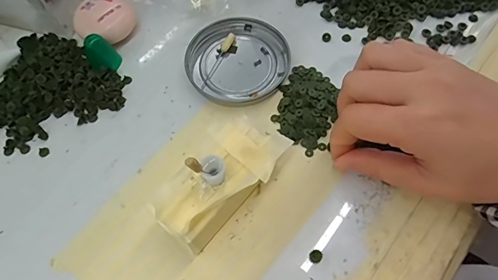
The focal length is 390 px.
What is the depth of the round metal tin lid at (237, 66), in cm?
30.1
